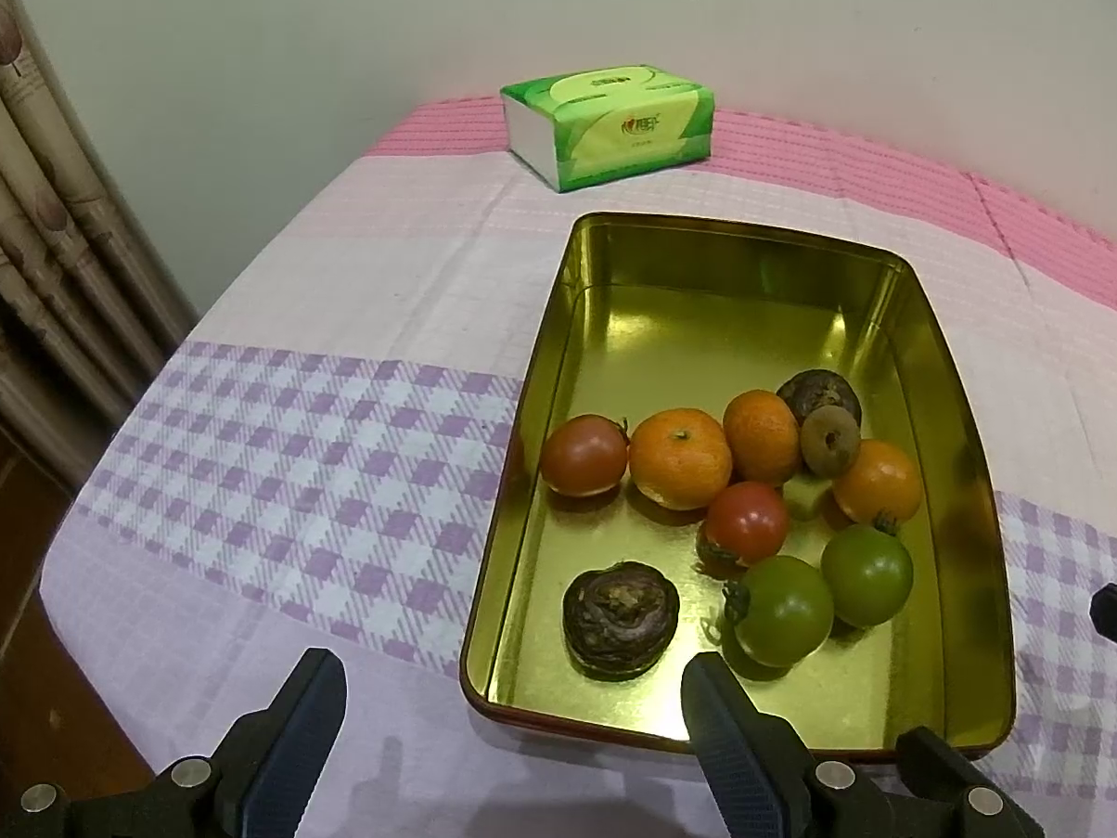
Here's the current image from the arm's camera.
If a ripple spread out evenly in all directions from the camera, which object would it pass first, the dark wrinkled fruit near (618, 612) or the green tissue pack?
The dark wrinkled fruit

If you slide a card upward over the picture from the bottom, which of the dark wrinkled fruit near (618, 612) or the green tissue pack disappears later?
The green tissue pack

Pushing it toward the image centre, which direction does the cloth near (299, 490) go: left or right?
Right

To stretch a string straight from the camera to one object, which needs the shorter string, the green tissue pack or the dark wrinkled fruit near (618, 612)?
The dark wrinkled fruit

